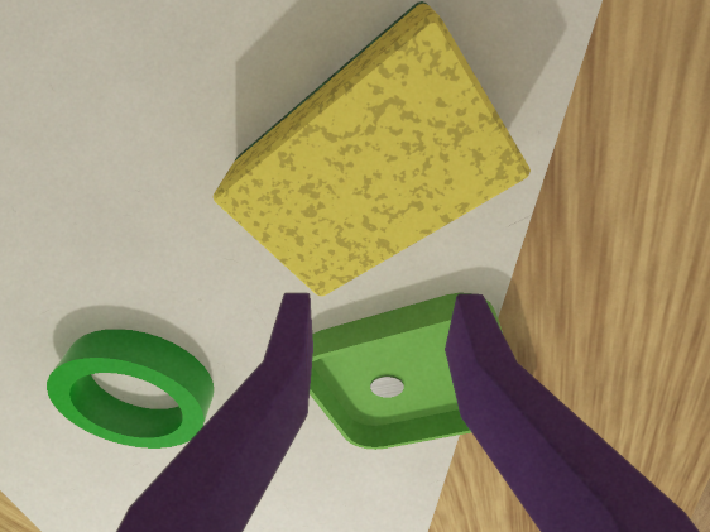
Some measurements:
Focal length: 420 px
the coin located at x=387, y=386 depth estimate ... 294mm
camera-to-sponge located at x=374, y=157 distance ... 154mm
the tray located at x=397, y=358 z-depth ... 278mm
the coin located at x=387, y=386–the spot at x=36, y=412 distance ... 289mm
